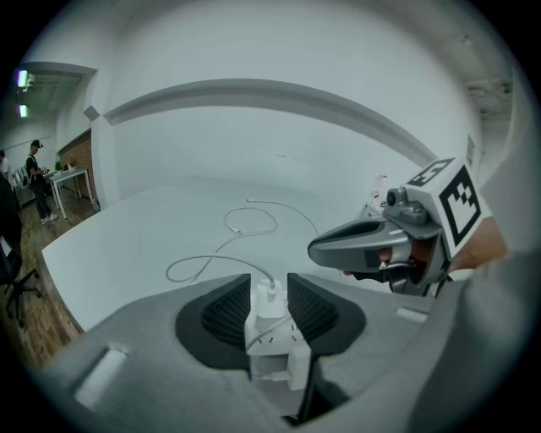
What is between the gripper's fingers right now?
A white power strip or socket block with a cable plugged into it is between the fingers.

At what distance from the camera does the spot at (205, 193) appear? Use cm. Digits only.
60.2

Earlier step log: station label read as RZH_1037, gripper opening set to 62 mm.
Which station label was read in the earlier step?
The station label was read as RZH_1037.

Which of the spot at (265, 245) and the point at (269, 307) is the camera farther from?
spot at (265, 245)

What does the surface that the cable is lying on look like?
The cable is lying on a plain, smooth white surface.

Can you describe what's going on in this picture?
A fisheye view from a gripper shows its dark ribbed fingers around a white power strip or socket with a plug in it, and a thin pale cable curls across a white surface beyond. Another gripper device with a black-and-white marker cube is on the right. On the left, an opening shows a room with a wooden floor, a table and a person in dark clothes wearing a cap.

